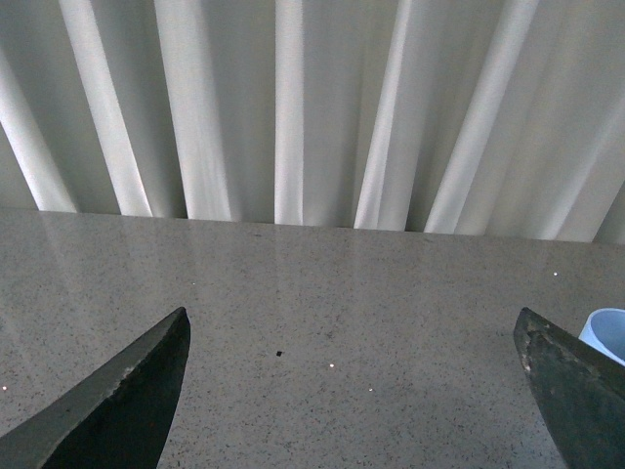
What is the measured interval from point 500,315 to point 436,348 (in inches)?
4.58

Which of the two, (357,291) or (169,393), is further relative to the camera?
(357,291)

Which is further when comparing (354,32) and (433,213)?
(433,213)

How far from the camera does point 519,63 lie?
499 mm

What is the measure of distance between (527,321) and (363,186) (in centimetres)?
54.5

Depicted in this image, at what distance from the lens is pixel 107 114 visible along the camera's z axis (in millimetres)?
571

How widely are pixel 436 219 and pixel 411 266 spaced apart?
0.118 m

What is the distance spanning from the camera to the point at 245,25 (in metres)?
0.524

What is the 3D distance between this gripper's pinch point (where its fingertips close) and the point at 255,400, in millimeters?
314

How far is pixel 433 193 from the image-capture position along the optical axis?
643 millimetres

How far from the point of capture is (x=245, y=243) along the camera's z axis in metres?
0.616

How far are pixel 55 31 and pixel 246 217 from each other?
384mm

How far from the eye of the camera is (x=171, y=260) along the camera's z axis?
57.4cm

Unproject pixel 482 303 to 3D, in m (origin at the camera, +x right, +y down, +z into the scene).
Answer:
(0.226, 0.083, 0.514)

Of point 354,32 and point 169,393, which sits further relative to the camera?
point 354,32

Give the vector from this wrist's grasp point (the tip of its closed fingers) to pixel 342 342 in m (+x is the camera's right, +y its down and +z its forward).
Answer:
(0.025, 0.095, 0.345)

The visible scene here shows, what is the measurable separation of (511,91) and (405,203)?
0.713 ft

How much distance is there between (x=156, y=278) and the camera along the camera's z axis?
1.753ft

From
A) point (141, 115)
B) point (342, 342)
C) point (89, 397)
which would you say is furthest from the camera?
point (141, 115)

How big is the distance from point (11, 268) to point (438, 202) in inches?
25.52

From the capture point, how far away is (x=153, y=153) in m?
0.628

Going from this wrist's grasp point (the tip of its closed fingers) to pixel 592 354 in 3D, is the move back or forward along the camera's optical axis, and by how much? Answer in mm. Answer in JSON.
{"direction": "back", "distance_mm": 22}

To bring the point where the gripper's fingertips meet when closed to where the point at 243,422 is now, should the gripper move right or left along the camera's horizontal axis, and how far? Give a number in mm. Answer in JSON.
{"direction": "left", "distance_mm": 72}

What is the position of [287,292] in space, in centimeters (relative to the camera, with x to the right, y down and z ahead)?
(-3.3, 6.9, 51.8)

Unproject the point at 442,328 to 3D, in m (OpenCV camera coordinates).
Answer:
(0.158, 0.107, 0.472)

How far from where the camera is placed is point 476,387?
401 millimetres

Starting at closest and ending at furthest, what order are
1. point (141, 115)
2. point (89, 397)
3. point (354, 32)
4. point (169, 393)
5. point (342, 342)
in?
1. point (89, 397)
2. point (169, 393)
3. point (342, 342)
4. point (354, 32)
5. point (141, 115)
